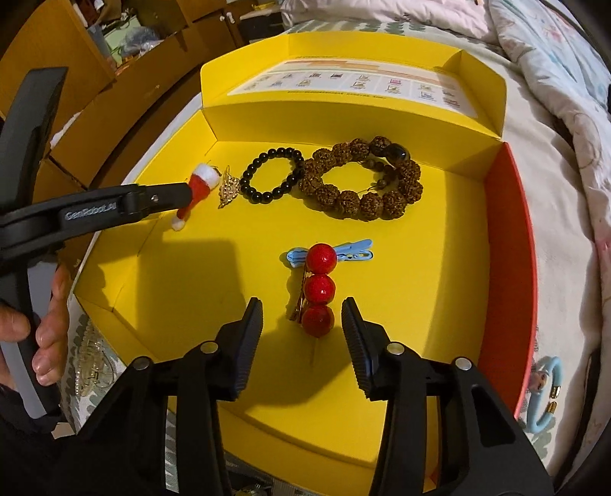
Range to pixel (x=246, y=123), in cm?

approximately 23.9 cm

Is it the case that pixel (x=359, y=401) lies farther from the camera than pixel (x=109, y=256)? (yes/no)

no

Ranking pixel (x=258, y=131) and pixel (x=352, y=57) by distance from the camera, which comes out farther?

pixel (x=352, y=57)

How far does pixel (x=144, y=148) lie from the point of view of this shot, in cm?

approximately 78.4 cm

